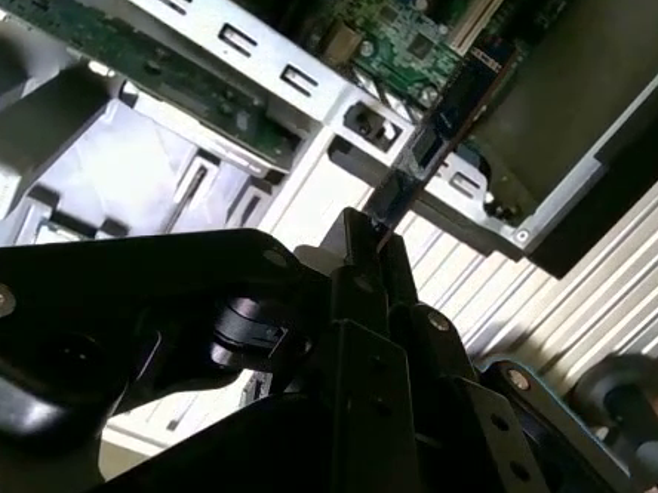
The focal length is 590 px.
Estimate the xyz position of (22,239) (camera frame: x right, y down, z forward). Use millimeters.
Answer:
(-199, -5, 384)

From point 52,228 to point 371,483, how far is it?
363mm

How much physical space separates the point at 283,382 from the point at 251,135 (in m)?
0.216

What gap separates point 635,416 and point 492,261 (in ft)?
0.607

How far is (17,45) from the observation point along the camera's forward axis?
0.335m

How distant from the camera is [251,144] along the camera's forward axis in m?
0.298

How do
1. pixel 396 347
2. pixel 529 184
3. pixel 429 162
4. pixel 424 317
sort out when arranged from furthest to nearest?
pixel 529 184
pixel 429 162
pixel 424 317
pixel 396 347

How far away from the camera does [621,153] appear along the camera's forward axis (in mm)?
208

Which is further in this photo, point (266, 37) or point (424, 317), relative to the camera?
point (266, 37)

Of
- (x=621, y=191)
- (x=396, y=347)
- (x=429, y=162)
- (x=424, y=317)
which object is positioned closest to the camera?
(x=396, y=347)

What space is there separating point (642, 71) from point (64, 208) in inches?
13.29

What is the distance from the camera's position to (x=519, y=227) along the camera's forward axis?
0.225 metres

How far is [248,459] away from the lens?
7.4cm

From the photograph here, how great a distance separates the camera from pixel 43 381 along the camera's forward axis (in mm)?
66

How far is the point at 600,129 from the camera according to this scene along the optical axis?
0.254 meters

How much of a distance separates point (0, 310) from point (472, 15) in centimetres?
30.9

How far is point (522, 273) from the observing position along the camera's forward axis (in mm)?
433

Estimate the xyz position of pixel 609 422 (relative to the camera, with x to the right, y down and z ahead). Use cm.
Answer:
(24.3, 15.3, 49.4)

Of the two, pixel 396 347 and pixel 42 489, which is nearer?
pixel 42 489

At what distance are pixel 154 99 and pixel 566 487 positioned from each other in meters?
0.248

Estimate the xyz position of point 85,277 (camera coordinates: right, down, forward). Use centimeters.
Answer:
(-3.4, 0.4, 8.3)

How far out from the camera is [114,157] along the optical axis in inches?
14.53

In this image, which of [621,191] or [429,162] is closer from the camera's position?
[429,162]
